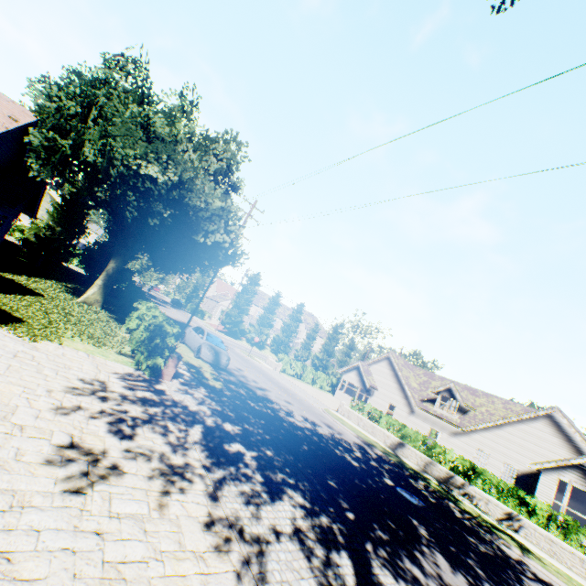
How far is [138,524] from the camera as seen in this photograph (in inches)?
155

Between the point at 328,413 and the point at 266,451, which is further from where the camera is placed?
the point at 328,413

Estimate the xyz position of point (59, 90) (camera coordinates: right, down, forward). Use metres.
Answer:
(-10.15, -8.84, 12.77)

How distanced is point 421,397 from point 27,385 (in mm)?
32110

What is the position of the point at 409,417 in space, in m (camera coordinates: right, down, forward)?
(11.73, 12.56, 29.44)

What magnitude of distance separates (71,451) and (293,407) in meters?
13.4

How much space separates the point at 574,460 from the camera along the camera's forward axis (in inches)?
741

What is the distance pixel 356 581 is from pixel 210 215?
1527cm

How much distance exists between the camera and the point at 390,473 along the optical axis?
13102mm

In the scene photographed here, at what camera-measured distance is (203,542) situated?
418cm

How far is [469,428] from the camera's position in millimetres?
24938

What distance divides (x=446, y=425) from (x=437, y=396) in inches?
160

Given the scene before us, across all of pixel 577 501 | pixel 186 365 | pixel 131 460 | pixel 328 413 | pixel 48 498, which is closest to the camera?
pixel 48 498

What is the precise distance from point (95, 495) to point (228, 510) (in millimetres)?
2173

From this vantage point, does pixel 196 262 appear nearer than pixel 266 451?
No

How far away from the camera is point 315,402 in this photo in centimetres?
2323

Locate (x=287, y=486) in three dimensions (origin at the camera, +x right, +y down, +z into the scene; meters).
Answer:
(-0.14, 4.55, 6.88)

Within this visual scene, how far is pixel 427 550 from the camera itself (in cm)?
734

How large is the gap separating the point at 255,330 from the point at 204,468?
46.9 m

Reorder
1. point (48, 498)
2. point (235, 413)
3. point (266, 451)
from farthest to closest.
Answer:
point (235, 413)
point (266, 451)
point (48, 498)

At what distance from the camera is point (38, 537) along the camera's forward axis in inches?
124

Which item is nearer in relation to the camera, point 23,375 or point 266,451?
point 23,375

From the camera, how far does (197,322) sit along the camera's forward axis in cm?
4625
